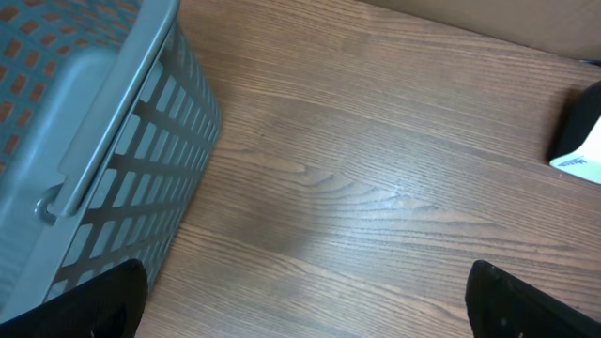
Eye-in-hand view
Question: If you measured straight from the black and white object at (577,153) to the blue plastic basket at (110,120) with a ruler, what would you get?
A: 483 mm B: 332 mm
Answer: A

